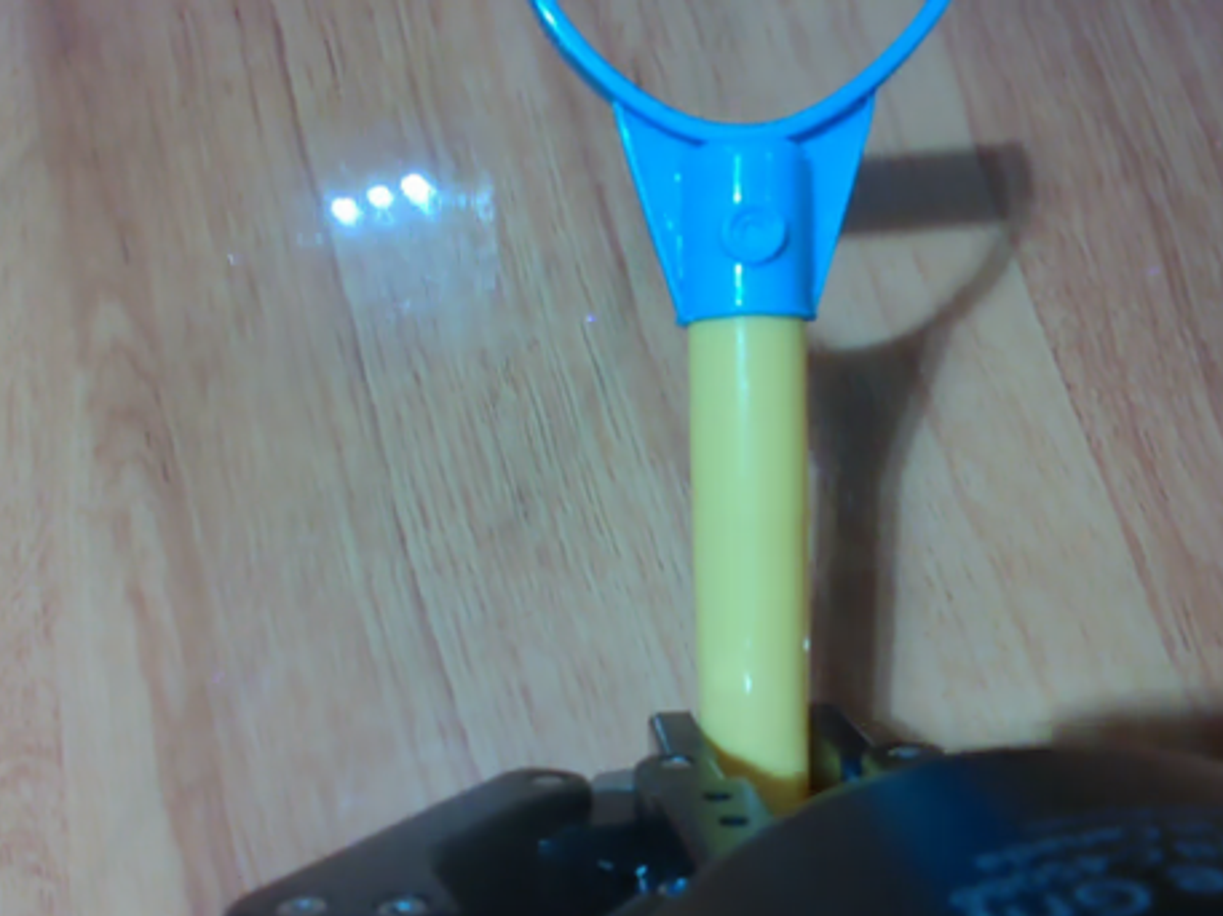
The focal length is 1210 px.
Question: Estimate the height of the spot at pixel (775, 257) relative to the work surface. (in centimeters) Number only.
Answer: 15

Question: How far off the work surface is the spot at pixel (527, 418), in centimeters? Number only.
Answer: 0

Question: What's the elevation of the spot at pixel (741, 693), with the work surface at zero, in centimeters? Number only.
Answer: 13

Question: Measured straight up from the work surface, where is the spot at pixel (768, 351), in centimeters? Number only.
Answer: 14

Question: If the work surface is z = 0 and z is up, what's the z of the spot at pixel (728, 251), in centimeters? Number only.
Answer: 15

